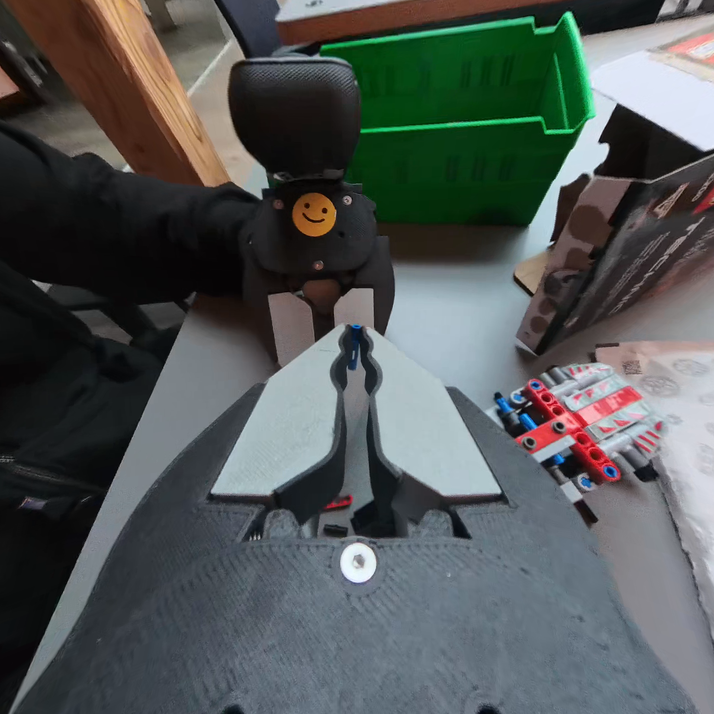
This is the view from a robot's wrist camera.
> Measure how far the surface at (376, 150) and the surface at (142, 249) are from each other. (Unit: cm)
23.7 cm.
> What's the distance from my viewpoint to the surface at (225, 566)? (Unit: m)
0.049 m.
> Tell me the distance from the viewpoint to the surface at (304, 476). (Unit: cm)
6.7 cm.
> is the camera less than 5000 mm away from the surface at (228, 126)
Yes.
